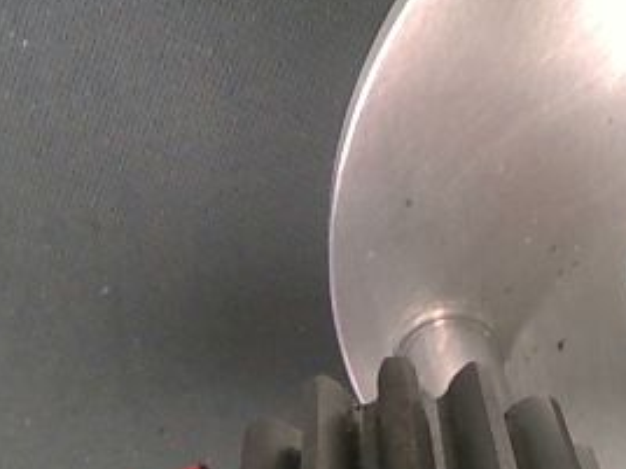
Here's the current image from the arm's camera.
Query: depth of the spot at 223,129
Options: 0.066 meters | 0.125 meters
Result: 0.125 meters
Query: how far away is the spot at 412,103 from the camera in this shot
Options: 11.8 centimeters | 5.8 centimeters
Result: 11.8 centimeters
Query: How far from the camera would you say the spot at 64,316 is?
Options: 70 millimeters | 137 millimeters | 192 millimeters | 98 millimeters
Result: 137 millimeters
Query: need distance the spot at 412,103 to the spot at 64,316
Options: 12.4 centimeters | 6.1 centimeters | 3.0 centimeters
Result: 6.1 centimeters
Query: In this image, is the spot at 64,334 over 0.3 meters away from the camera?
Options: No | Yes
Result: No
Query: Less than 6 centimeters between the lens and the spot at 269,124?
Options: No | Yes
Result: No
